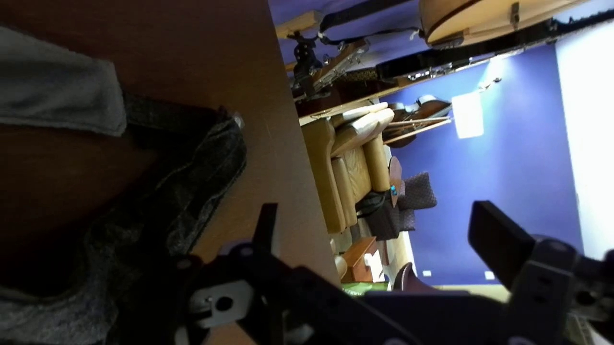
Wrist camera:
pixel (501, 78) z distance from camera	344.1 cm
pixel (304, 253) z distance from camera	34.8 cm
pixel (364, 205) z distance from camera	293.5 cm
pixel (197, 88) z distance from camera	24.9 cm
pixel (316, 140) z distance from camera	196.0 cm
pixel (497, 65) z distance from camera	347.1 cm
